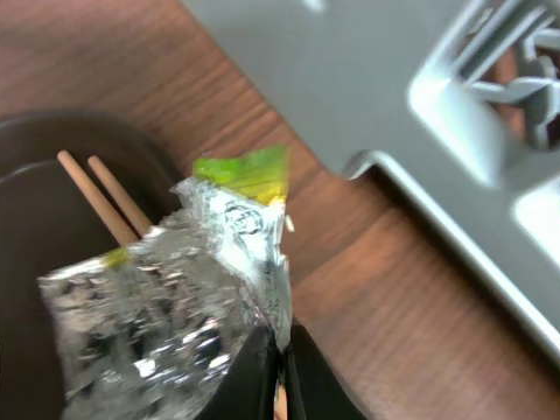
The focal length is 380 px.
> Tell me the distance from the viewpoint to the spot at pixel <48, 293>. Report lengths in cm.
12.4 centimeters
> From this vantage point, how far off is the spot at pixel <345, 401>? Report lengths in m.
0.058 meters
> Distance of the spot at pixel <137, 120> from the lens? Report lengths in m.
0.156 meters
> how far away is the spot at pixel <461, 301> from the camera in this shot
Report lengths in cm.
14.9 centimeters
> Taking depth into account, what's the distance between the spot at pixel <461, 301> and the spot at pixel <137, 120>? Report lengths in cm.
15.0 centimeters
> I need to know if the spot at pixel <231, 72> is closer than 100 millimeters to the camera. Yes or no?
No
